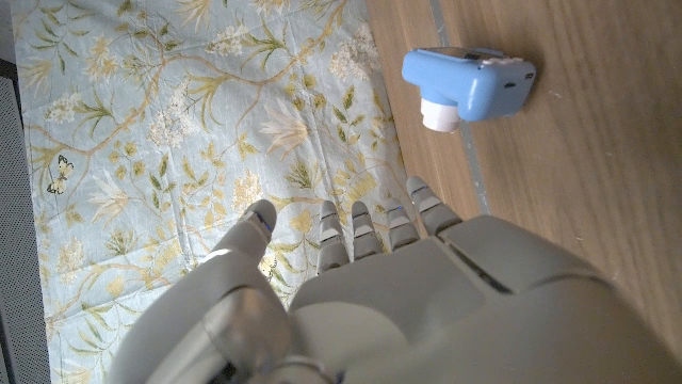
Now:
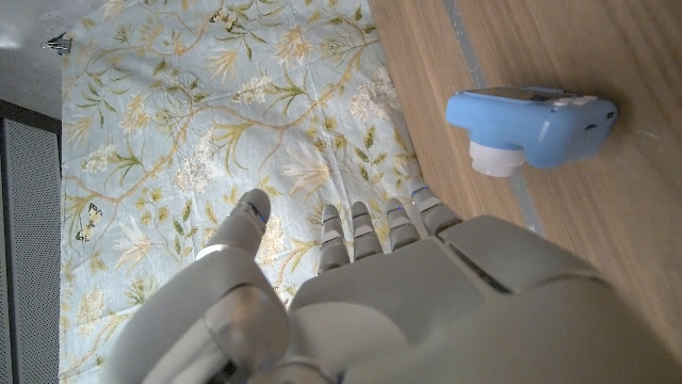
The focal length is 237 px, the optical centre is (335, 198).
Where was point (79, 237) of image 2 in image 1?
[51, 189]
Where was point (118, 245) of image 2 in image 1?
[94, 199]
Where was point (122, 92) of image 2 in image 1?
[82, 33]
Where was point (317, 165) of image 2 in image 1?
[295, 124]
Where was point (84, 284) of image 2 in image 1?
[61, 236]
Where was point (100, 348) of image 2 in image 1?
[84, 295]
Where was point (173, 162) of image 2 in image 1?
[145, 115]
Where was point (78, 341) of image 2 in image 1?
[61, 289]
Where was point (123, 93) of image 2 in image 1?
[84, 35]
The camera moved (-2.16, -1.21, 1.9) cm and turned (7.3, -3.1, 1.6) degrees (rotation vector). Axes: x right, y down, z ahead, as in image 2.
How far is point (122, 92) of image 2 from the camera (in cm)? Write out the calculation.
Match in image 1: (82, 33)
Lens distortion: small, but non-square pixels can throw off triangulation
Estimated depth ≈ 61.8 cm
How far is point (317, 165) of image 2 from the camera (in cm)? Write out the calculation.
Match in image 1: (295, 124)
Lens distortion: small
Without the rotation = (295, 124) rotated by (-7.3, 3.1, -1.6) degrees = (308, 157)
Parallax in x = 308 - 317 = -9 px, too small to triangulate
Estimated depth ≈ 48.6 cm
